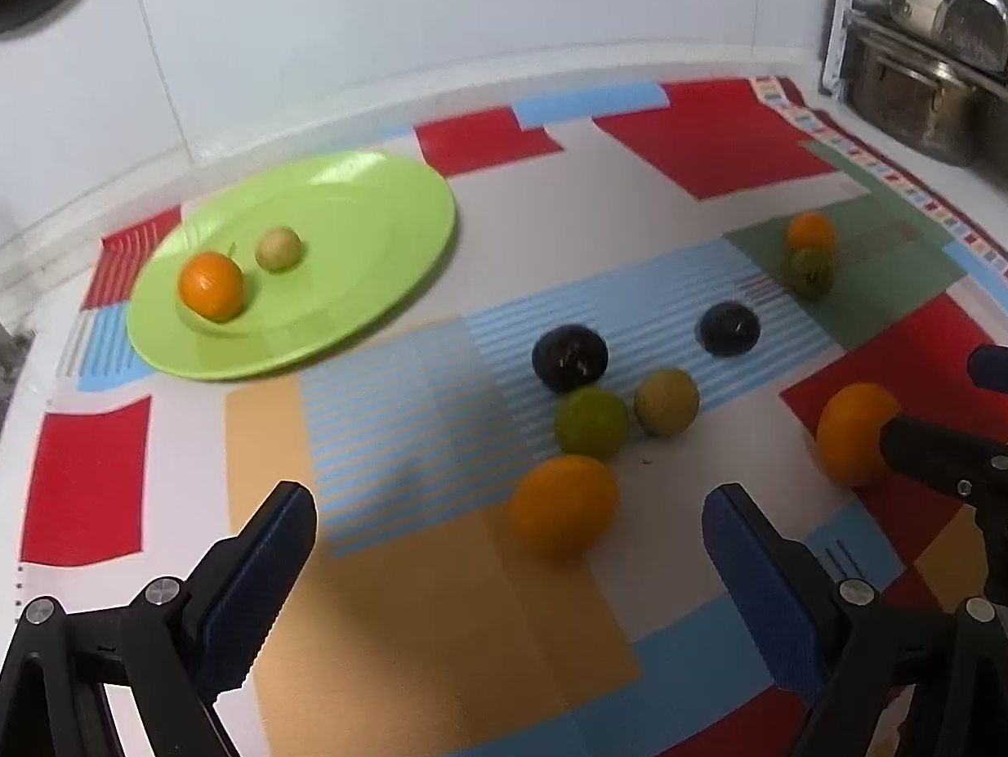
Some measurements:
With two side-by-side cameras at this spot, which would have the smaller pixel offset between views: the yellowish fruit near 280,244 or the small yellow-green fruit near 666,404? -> the yellowish fruit
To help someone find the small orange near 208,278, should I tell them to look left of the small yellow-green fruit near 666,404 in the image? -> yes
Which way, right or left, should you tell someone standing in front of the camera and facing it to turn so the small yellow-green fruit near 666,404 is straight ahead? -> left
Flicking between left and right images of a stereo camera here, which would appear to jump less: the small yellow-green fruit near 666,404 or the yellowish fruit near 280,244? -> the yellowish fruit
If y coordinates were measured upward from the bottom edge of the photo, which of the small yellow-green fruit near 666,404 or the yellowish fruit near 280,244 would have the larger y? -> the yellowish fruit
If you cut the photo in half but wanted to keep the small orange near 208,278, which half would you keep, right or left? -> left
